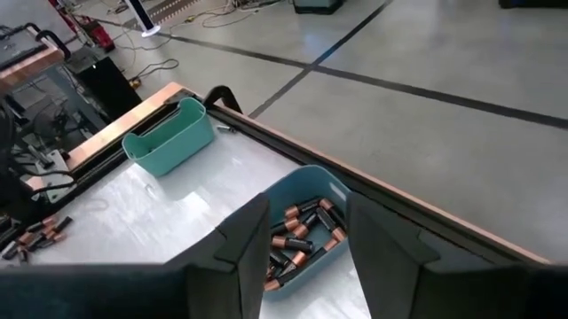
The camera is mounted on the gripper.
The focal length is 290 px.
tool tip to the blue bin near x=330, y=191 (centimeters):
25
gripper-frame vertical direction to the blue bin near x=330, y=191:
down
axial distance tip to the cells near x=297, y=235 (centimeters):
20
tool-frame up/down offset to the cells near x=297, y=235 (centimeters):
down 15
